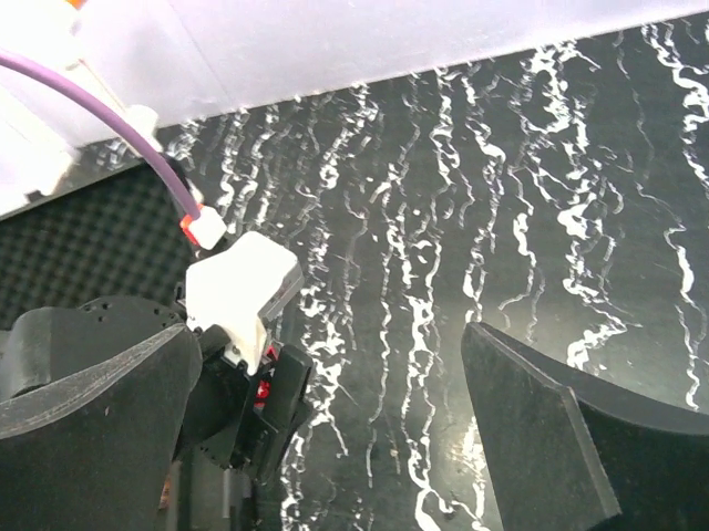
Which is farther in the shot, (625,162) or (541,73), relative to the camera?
(541,73)

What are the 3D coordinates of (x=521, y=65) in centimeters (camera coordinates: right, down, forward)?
(22.5, -27.0, 65.8)

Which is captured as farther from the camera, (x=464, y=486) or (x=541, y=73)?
(x=541, y=73)

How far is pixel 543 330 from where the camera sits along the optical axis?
47.3 cm

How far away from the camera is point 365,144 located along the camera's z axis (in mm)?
681

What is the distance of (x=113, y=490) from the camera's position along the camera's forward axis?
0.300 ft

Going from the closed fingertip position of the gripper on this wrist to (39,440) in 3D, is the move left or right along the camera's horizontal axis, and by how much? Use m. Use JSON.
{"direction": "left", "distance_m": 0.039}

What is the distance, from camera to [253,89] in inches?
31.24

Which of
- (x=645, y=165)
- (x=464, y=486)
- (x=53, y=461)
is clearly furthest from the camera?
(x=645, y=165)

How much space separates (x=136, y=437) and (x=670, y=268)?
0.502 meters

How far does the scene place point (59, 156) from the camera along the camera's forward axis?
3.054 ft

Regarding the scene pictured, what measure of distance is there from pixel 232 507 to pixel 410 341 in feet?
0.779

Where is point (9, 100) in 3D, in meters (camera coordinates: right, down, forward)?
(-0.627, -0.301, 0.840)

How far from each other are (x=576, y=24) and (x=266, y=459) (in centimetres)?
65.4

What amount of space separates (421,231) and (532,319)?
16.4 cm

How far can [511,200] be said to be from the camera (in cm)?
55.8

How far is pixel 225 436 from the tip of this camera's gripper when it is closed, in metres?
0.186

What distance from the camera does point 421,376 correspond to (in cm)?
49.0

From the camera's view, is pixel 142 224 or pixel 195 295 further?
pixel 142 224

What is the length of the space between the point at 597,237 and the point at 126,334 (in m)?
0.465

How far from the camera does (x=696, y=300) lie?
17.45 inches

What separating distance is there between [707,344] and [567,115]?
0.306 metres

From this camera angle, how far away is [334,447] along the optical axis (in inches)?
18.99

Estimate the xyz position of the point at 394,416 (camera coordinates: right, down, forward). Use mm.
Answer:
(40, 150, 478)

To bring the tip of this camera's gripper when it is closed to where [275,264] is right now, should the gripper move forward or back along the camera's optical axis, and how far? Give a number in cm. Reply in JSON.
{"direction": "forward", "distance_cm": 11.9}

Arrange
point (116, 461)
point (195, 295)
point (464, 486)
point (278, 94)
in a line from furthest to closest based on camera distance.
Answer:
point (278, 94)
point (464, 486)
point (195, 295)
point (116, 461)

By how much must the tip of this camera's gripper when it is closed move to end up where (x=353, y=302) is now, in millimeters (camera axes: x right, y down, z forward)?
(7, 23, 410)
